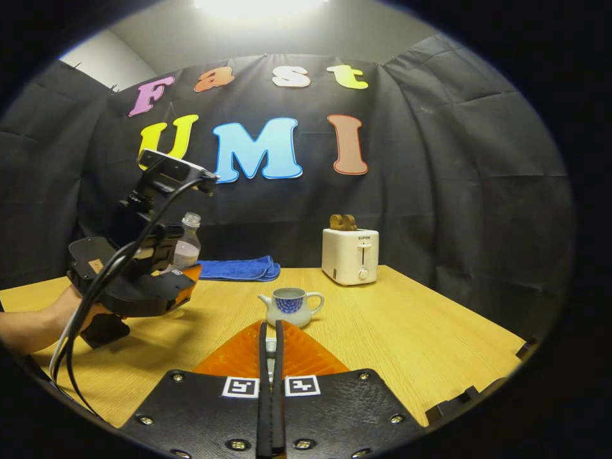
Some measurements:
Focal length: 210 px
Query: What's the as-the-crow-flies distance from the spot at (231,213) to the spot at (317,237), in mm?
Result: about 323 millimeters
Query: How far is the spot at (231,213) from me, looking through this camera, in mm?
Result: about 682 millimeters
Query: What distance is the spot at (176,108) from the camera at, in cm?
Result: about 63 centimeters
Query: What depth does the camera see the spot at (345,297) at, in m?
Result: about 0.45 meters
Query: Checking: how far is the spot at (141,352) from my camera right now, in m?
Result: about 0.16 meters
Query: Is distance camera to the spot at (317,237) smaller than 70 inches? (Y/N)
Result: Y
